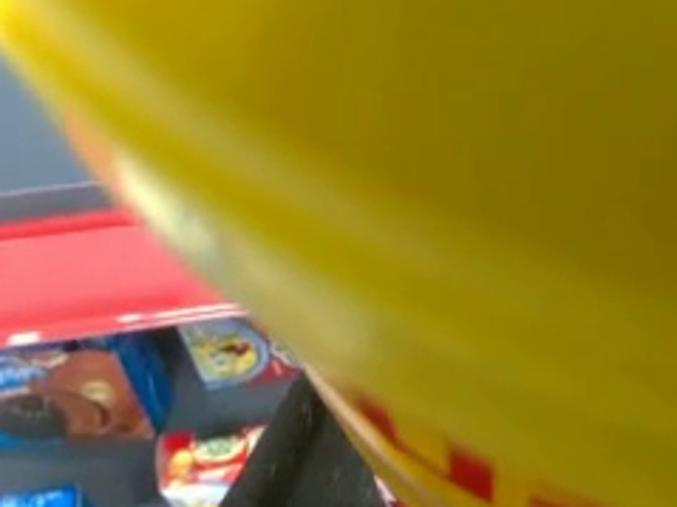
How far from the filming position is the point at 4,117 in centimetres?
31.4

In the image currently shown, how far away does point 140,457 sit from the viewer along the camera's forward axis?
680mm

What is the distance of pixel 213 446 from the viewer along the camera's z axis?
1.961ft

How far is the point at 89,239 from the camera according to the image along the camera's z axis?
29.3cm
